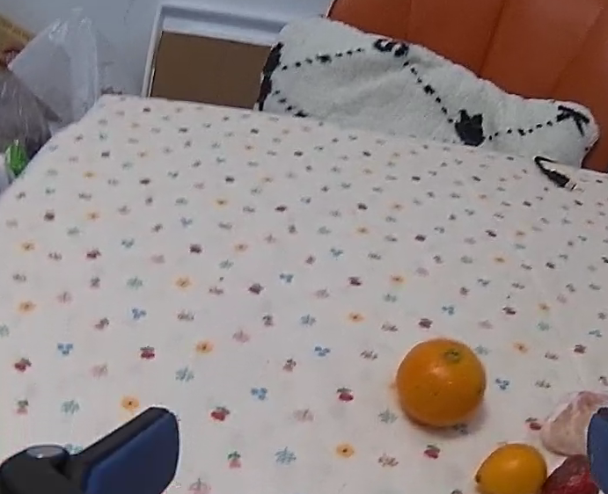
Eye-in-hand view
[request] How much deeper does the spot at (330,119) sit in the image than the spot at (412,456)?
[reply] Approximately 612mm.
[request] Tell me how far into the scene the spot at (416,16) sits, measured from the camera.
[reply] Approximately 948mm.
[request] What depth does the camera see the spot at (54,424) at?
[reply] Approximately 239mm.
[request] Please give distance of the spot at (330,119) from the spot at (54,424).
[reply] Approximately 686mm.
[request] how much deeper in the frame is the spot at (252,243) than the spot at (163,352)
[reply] Approximately 86mm.
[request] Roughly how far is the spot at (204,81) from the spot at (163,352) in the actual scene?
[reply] Approximately 1435mm.
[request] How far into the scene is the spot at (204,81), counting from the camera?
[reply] Approximately 1628mm.
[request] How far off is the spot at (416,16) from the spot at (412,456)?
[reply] Approximately 829mm.
